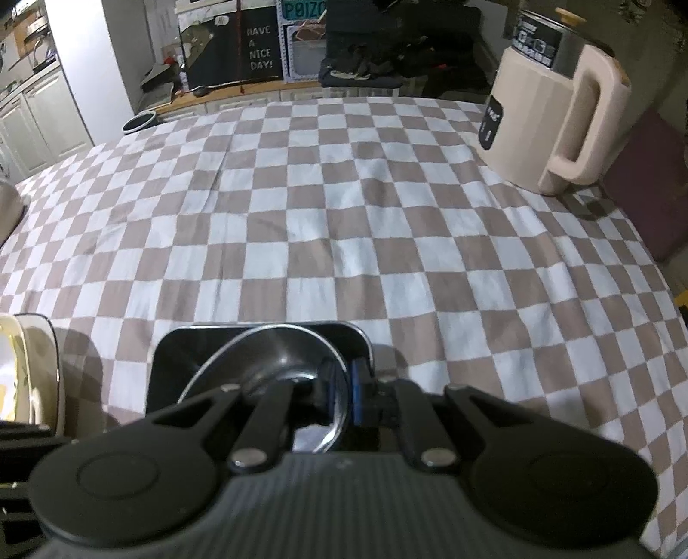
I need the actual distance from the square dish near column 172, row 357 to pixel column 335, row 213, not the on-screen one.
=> Close to 194 millimeters.
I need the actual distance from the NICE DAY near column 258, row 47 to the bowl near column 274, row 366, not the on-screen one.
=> Around 1936 millimeters, point to point.
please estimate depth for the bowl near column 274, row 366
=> Its depth is about 201 millimeters.
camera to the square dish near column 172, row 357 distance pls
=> About 186 millimeters.
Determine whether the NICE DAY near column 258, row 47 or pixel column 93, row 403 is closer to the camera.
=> Pixel column 93, row 403 is nearer the lens.
